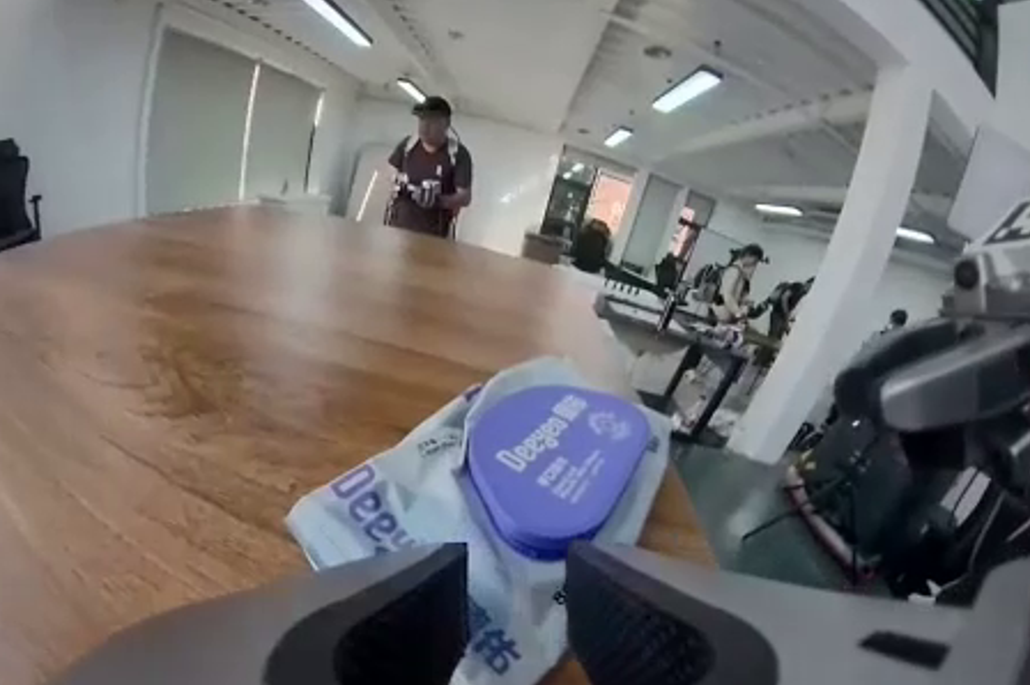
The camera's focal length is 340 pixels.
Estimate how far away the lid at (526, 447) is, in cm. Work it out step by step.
Real size: about 8.0 cm
Edge pixels: (474, 414), (618, 505)
Apparent size = sqrt((618 - 474)^2 + (505 - 414)^2) = 170 px
Depth = focal length * real size / apparent size = 340 * 8.0 / 170 = 16.0 cm
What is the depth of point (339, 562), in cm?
10.5
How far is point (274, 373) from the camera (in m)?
0.202
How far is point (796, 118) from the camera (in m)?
2.160
